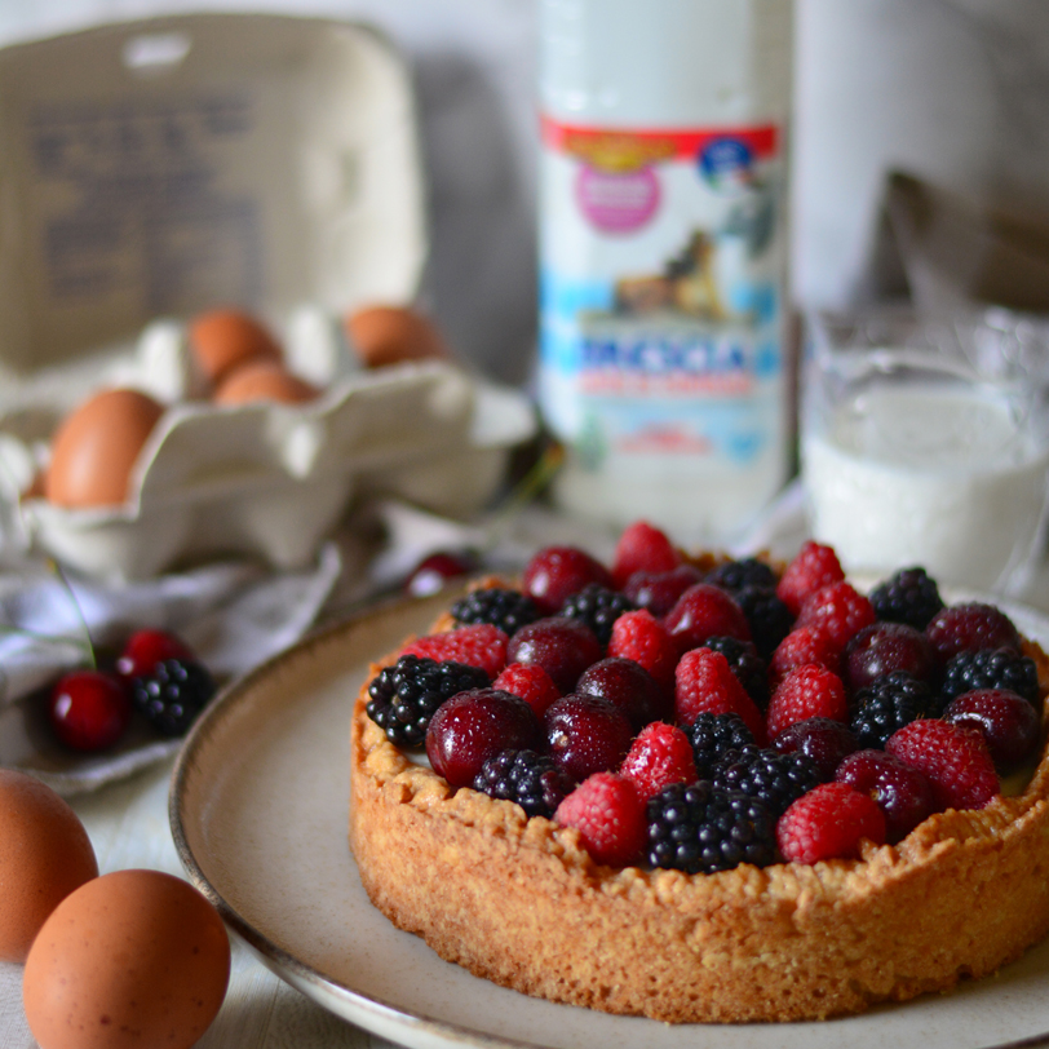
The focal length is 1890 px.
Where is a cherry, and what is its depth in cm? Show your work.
Location: (478, 733)
Endpoints: (426, 756), (531, 708)
Size in the image = √((531 − 426)² + (756 − 708)²) = 115 px
Actual size ≈ 2.4 cm
Depth = focal length × actual size / size in the image = 1890 × 2.4 / 115 = 39.4 cm
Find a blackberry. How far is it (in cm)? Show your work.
Location: (708, 830)
Endpoints: (647, 823), (774, 835)
Size in the image = √((774 − 647)² + (835 − 823)²) = 128 px
Actual size ≈ 2.5 cm
Depth = focal length × actual size / size in the image = 1890 × 2.5 / 128 = 36.9 cm
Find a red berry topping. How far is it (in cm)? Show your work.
Location: (947, 761)
Endpoints: (902, 727), (994, 796)
Size in the image = √((994 − 902)² + (796 − 727)²) = 115 px
Actual size ≈ 2.4 cm
Depth = focal length × actual size / size in the image = 1890 × 2.4 / 115 = 39.4 cm
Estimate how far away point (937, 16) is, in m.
0.642
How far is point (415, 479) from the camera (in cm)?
60.2
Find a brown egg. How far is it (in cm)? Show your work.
Location: (100, 448)
Endpoints: (58, 504), (141, 393)
Size in the image = √((141 − 58)² + (504 − 393)²) = 139 px
Actual size ≈ 4.1 cm
Depth = focal length × actual size / size in the image = 1890 × 4.1 / 139 = 55.7 cm
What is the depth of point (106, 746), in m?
0.491
